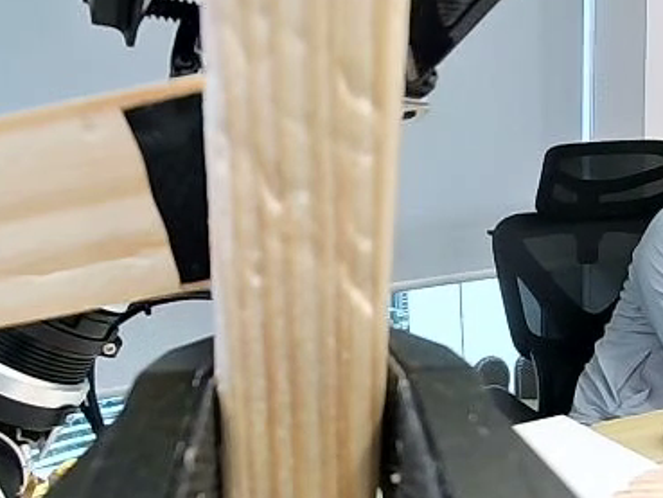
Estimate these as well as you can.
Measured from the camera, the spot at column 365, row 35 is 69 mm away.
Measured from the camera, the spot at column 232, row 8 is 68 mm away.
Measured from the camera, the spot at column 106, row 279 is 97 mm away.
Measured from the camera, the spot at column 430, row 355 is 80 mm away.
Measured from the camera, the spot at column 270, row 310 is 72 mm away.
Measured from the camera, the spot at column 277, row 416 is 74 mm away.
